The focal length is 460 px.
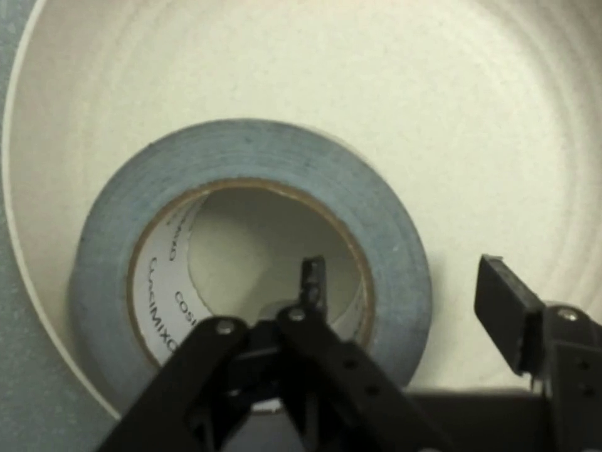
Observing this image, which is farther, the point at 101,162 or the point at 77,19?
the point at 101,162

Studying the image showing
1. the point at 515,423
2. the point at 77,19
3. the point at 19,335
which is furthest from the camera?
the point at 19,335

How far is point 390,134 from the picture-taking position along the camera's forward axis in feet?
0.620

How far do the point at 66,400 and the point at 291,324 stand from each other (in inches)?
6.98

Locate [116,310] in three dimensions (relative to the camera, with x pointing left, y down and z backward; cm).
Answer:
(6.3, 2.9, -16.0)

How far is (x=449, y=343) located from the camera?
20.2 cm

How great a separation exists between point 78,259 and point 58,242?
0.132 ft

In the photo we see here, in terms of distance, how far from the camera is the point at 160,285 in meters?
0.182

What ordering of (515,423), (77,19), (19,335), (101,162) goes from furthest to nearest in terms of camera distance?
(19,335) → (101,162) → (77,19) → (515,423)

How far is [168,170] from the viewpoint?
0.151m

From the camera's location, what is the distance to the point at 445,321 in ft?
0.658

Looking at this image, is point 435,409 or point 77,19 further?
point 77,19

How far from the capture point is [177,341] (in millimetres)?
180

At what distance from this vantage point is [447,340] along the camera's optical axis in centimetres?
20.2

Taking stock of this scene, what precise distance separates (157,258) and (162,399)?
90 mm

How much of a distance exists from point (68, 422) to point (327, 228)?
169 millimetres

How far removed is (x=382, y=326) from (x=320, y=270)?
27 mm

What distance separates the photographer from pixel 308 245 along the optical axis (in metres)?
0.202

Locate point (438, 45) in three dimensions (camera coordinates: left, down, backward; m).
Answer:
(-0.054, -0.071, -0.180)

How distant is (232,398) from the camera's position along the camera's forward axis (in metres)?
0.115

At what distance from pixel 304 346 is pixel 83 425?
7.45 inches

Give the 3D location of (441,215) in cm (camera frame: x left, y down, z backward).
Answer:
(-5.9, -0.5, -19.3)
